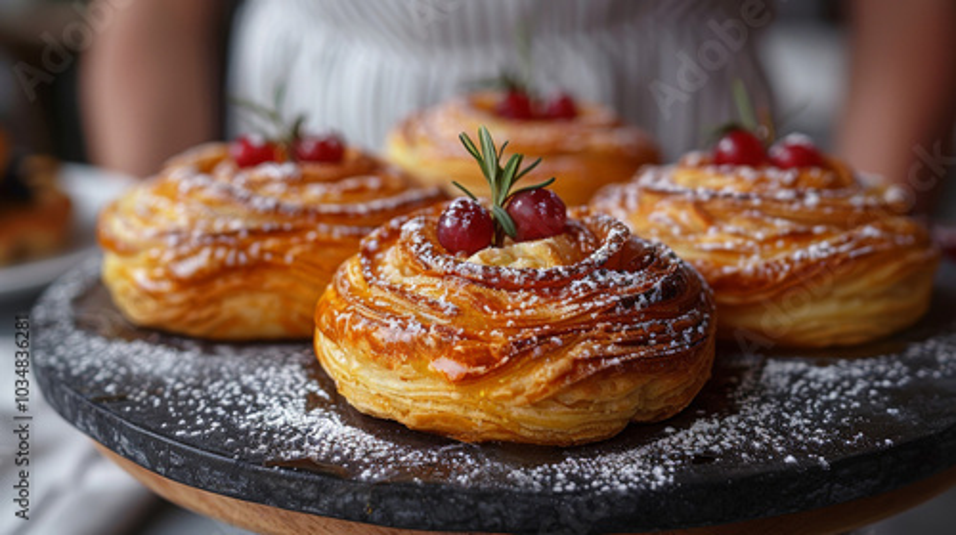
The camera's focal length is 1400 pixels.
**Question:** For a two-finger grasp, how wide is the rosemary sprig located at (x=499, y=178)?
**Answer:** 2.2 centimeters.

**Question:** How long is the round puff pastry located at (x=519, y=333) in actual size?
**Answer:** 9.9 centimeters.

**Question:** Depth estimate for the red berry located at (x=796, y=153), please.
**Answer:** 43.4 centimeters.

**Question:** I want to know how far the rosemary sprig located at (x=499, y=178) is from the camera.
**Answer:** 36.4 centimeters.

**Question:** Do you know how wide the green rosemary leaf located at (x=488, y=159) is?
**Answer:** 0.3 centimeters.

**Question:** Checking: how far is the cluster of red berry located at (x=480, y=224) from my camera right now?
**Answer:** 36.1 centimeters.

